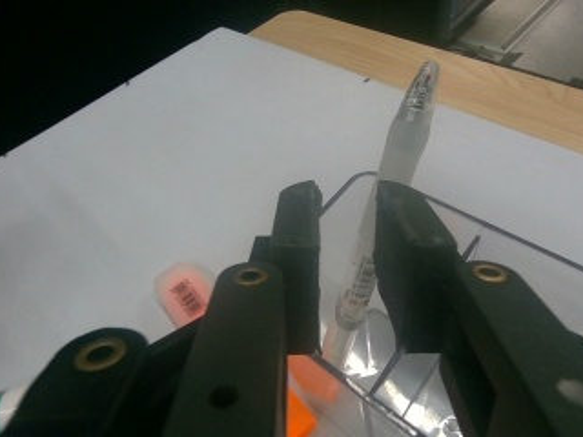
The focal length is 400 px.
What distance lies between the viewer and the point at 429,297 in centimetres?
7.6

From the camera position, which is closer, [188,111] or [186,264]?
[186,264]

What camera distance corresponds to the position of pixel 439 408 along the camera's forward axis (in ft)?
0.56

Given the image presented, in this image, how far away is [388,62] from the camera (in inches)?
15.27

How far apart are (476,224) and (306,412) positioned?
0.14 metres

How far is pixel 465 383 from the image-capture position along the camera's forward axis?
6.5cm

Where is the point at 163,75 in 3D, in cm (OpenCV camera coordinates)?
(-12.7, -14.2, 40.1)

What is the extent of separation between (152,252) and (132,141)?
125 millimetres

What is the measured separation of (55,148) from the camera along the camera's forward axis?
351 mm

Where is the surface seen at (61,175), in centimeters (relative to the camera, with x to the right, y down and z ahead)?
(-18.2, -3.4, 32.6)

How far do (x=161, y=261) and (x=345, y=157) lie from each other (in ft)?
0.47

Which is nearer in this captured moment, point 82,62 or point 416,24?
point 82,62

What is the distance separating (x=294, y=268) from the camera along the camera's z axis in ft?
0.26

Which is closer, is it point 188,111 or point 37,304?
point 37,304

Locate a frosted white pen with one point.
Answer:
[403, 150]

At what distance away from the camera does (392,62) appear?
387mm

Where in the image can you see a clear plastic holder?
(516,264)

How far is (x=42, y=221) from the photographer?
0.30 metres

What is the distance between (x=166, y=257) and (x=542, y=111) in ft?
1.02
